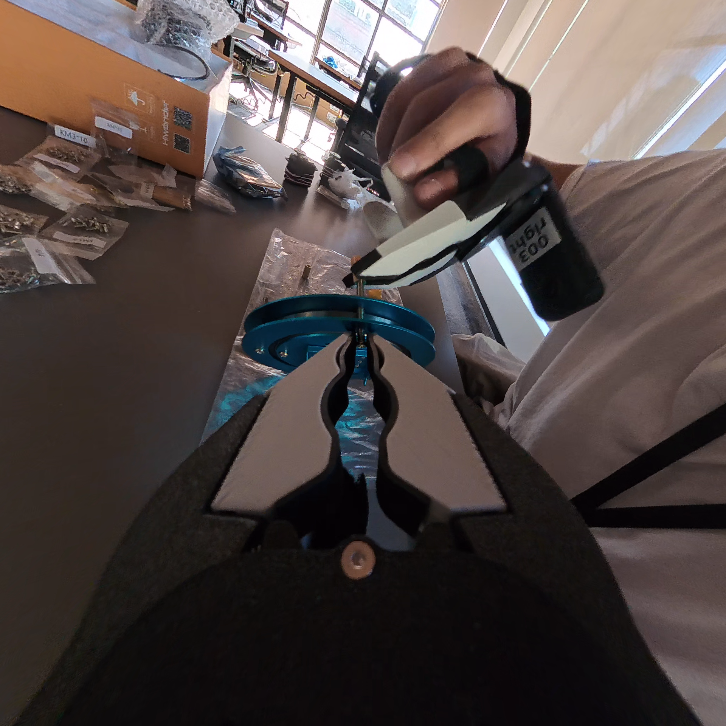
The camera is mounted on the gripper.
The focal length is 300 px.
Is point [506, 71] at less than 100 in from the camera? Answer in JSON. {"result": false}
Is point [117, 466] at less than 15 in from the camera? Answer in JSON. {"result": true}
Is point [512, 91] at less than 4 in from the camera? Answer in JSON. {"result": false}
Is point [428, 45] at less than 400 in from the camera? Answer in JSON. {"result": true}
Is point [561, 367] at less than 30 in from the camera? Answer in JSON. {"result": true}
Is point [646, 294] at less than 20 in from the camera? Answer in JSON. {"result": true}
